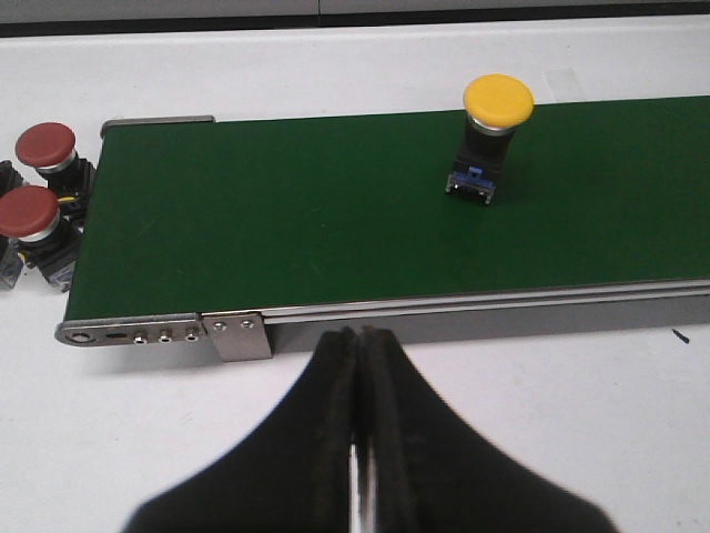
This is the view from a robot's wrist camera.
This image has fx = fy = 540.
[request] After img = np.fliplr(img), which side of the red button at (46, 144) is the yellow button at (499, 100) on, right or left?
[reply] Left
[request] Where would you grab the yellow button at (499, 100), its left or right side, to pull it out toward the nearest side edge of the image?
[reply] Right
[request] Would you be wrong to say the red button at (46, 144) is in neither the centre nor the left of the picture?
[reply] Yes
